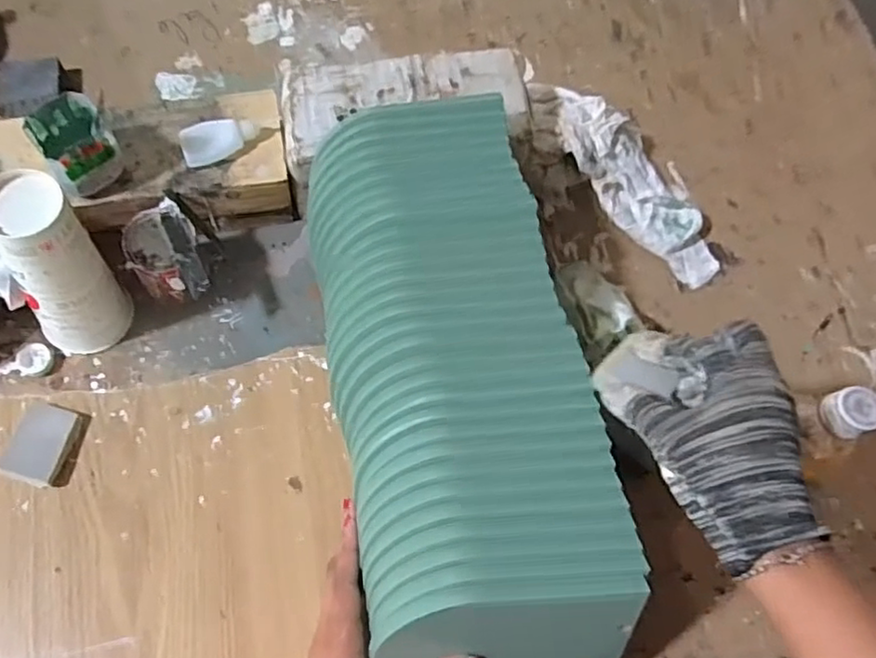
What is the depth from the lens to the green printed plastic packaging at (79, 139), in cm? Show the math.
Edges: (52, 99), (109, 187)
Real size parallel to the image plane ≈ 9.2 cm
Size in the image = √((109 - 52)² + (187 - 99)²) = 105 px
Focal length ≈ 650 px
Depth = focal length × real size / size in the image = 650 × 9.2 / 105 = 57.0 cm
